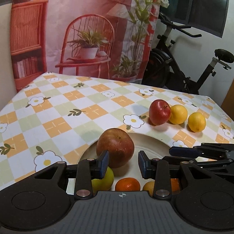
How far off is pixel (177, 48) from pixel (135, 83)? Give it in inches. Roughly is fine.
Approx. 27 inches
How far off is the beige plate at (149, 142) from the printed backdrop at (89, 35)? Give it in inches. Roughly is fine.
Approx. 32 inches
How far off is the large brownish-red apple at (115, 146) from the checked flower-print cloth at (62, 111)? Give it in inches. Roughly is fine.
Approx. 8 inches
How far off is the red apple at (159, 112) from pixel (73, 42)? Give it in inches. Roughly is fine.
Approx. 29 inches
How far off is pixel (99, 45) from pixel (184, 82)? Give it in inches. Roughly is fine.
Approx. 29 inches
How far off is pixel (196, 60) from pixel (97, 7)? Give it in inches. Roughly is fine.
Approx. 45 inches
